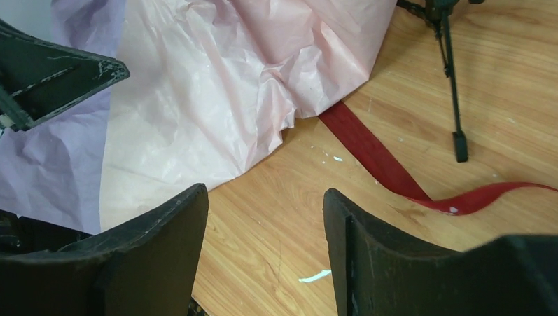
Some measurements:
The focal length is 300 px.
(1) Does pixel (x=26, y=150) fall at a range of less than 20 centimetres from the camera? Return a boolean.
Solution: false
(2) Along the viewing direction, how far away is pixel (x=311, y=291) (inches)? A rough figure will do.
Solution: 11 inches
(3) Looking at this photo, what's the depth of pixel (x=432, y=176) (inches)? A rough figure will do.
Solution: 9 inches
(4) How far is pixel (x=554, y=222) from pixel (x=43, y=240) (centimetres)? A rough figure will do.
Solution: 50 centimetres
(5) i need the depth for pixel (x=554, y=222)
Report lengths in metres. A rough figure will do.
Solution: 0.20 metres
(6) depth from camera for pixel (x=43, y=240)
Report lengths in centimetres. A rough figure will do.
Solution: 36 centimetres
